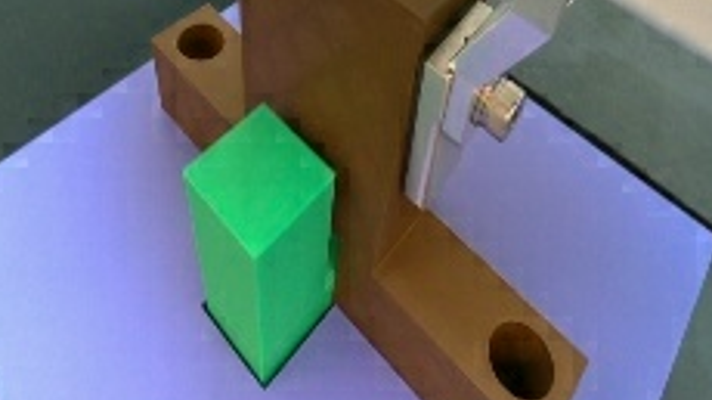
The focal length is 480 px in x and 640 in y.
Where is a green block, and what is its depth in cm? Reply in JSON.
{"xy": [261, 200], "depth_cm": 12.8}
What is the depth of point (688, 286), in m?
0.19
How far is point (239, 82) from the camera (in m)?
0.19
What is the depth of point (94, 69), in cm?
29.2
